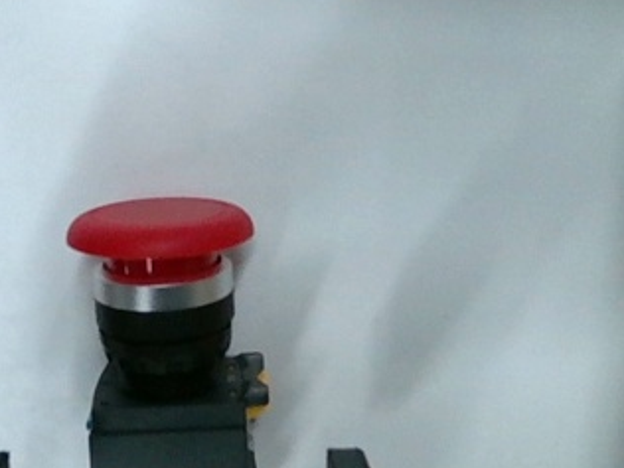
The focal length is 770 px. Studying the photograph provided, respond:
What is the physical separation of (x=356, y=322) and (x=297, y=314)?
1.6cm

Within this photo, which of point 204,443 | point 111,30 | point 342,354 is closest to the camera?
point 204,443

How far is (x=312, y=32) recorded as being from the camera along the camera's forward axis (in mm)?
193

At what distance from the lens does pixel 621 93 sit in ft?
0.674

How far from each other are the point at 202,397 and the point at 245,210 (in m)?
0.054

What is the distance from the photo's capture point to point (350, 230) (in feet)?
0.662

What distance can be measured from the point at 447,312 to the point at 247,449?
0.071m

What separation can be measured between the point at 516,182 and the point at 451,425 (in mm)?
68

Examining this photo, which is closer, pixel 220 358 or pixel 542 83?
pixel 220 358

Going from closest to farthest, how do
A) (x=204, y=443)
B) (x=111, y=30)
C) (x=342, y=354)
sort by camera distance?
(x=204, y=443) < (x=111, y=30) < (x=342, y=354)

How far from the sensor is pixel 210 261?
0.557 ft

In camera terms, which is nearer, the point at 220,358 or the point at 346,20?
the point at 220,358

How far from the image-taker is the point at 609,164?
0.683ft

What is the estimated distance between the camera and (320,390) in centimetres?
20.9

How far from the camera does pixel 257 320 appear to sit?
202mm

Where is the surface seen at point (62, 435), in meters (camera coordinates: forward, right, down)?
(0.204, -0.068, 0.055)

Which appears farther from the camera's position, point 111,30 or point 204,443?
point 111,30

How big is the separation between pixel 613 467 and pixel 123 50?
173 millimetres

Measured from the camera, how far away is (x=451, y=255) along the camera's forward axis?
0.207 metres

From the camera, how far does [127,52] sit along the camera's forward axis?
0.615ft

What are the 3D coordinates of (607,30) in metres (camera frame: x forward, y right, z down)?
(0.203, 0.075, -0.052)

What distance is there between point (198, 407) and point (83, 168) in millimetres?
70

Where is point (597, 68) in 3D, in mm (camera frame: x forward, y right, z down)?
(204, 72, -43)
